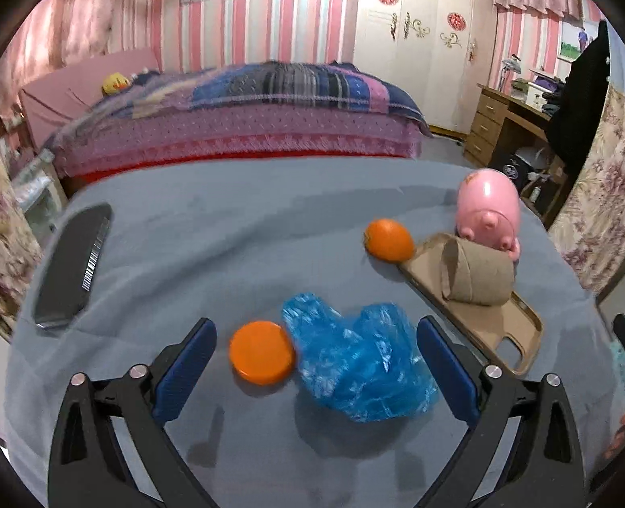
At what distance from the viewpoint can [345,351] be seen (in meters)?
0.112

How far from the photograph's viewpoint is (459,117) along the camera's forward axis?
2.104 metres

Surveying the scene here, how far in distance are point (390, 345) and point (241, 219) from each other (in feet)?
0.519

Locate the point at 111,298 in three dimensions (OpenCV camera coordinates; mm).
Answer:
(-158, 35, 145)

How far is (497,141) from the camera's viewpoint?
1.434 meters

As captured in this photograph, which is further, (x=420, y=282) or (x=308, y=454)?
(x=420, y=282)

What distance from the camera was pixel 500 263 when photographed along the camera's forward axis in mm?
155

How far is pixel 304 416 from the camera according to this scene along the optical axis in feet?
0.396

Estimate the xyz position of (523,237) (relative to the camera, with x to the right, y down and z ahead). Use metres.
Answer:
(0.286, -0.021, 0.246)

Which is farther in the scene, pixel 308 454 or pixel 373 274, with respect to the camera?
pixel 373 274

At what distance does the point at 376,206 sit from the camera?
24.2cm

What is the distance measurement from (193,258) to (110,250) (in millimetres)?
108

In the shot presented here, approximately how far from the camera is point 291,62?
219.4 cm

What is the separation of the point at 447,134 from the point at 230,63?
8.525ft

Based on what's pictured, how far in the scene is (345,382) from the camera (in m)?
0.104

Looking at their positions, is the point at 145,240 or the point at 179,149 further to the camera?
the point at 179,149

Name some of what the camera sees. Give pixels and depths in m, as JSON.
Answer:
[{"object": "crumpled blue plastic bag", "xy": [360, 361], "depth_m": 0.106}, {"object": "flat orange disc", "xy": [262, 352], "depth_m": 0.136}]

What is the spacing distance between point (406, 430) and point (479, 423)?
95mm
